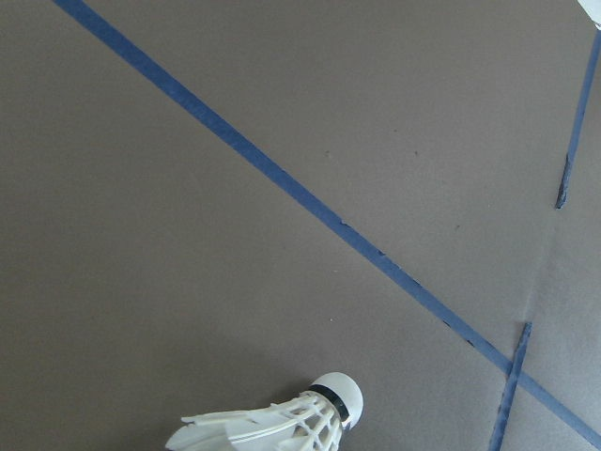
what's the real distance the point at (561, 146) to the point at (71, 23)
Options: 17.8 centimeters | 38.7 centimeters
38.7 centimeters
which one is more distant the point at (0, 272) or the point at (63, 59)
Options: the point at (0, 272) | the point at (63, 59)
the point at (63, 59)
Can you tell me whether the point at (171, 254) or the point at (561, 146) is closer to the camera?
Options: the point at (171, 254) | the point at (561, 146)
the point at (171, 254)
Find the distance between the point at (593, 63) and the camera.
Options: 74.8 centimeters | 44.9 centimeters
44.9 centimeters
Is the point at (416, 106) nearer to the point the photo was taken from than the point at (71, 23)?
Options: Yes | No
No
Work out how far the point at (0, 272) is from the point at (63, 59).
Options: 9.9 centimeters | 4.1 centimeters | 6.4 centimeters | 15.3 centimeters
9.9 centimeters
